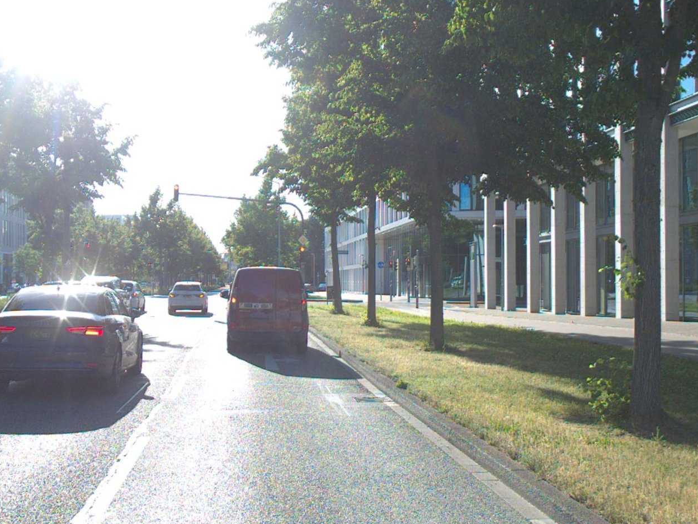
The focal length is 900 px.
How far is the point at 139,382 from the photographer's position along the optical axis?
12815 mm

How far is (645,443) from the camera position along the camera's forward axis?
7921 mm

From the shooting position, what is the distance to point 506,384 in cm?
1224

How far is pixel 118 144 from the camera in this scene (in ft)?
124

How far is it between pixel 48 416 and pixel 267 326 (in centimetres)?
926

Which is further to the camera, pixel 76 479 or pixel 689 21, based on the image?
pixel 689 21

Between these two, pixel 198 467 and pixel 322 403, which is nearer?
pixel 198 467

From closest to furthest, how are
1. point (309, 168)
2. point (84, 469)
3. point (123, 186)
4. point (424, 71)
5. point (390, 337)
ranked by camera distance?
point (84, 469)
point (424, 71)
point (390, 337)
point (309, 168)
point (123, 186)

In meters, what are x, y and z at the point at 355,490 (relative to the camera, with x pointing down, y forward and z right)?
(1.55, 6.41, 0.05)

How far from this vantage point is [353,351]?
689 inches

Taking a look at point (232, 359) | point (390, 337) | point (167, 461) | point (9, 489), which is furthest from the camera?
point (390, 337)

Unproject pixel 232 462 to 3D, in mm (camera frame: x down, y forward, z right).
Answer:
(1533, 7172, -929)

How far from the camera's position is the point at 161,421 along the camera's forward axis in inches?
367

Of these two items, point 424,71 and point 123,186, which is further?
point 123,186

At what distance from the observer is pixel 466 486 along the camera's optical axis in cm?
664

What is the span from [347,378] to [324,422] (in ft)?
15.9

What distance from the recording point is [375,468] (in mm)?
7136

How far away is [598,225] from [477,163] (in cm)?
2595

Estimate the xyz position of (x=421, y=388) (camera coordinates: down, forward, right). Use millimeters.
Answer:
(1514, 11420, 918)

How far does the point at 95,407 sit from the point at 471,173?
36.3 ft

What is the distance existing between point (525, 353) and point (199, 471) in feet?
36.7

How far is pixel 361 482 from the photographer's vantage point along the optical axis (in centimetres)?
666

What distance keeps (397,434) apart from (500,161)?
956 cm
